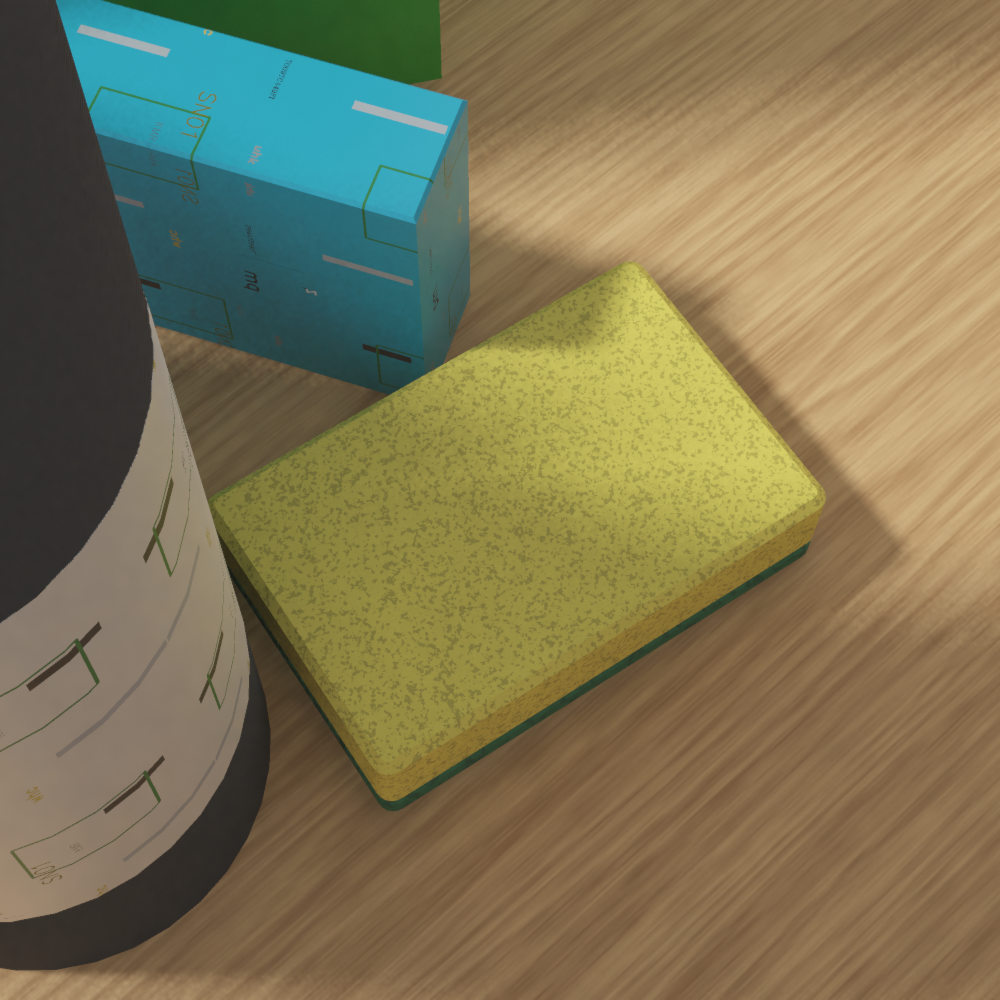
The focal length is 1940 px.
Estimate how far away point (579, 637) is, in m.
0.376
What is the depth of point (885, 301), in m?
0.441
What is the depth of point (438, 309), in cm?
40.8
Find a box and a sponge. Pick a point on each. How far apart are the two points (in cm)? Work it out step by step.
Box: pixel (281, 195), depth ≈ 37.0 cm
Sponge: pixel (513, 530), depth ≈ 38.6 cm
Difference in the image plane ≈ 7.8 cm
Depth difference = 38.6 - 37.0 = 1.6 cm
Distance = sqrt(difference in the image plane^2 + depth difference^2) = sqrt(7.8^2 + 1.6^2) = 8.0 cm
